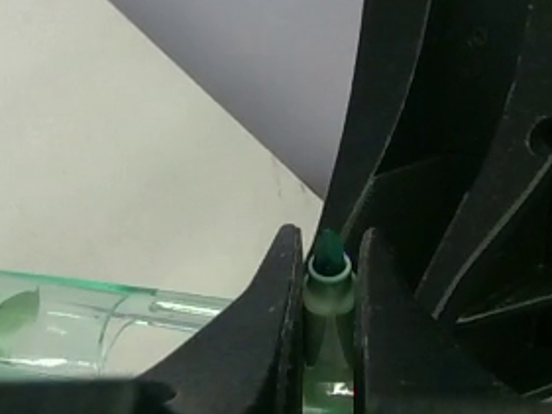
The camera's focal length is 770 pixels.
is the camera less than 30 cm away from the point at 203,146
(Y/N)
N.
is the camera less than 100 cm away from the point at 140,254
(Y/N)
Y.
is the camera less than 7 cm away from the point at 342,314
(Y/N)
N.
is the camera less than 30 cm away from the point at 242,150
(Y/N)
N.
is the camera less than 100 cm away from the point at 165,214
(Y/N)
Y.
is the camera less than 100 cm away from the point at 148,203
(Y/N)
Y.
